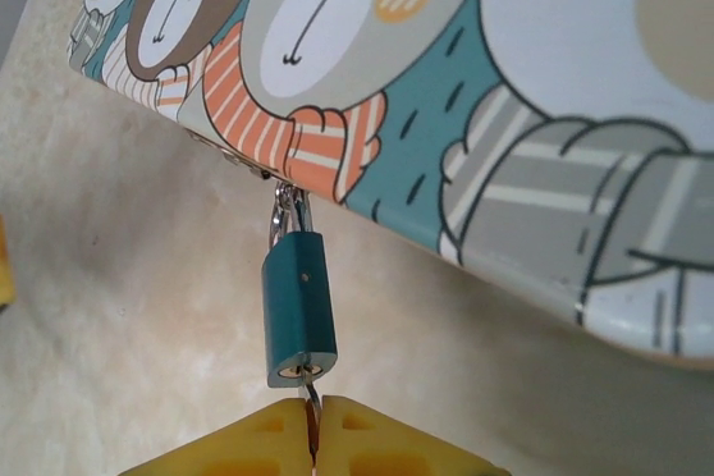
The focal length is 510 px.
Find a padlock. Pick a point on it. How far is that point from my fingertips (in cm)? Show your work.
Where the fingertips would meet: pixel (308, 425), depth ≈ 9.3 cm
Padlock: pixel (301, 314), depth ≈ 8.9 cm
Forward = object depth − fingertip depth = 8.9 − 9.3 = -0.4 cm
Right of the fingertips ≈ -0.1 cm
Down from the fingertips ≈ -2.2 cm
Total distance = √(forward² + right² + down²) = √((-0.4)² + (-0.1)² + (-2.2)²) = 2.2 cm
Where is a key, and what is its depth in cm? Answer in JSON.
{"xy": [311, 401], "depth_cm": 8.8}
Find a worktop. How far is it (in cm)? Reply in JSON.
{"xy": [127, 309], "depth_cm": 23.1}
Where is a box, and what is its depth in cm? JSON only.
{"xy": [471, 77], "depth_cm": 5.3}
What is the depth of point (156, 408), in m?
0.196
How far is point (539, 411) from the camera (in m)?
0.106
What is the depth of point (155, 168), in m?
0.247
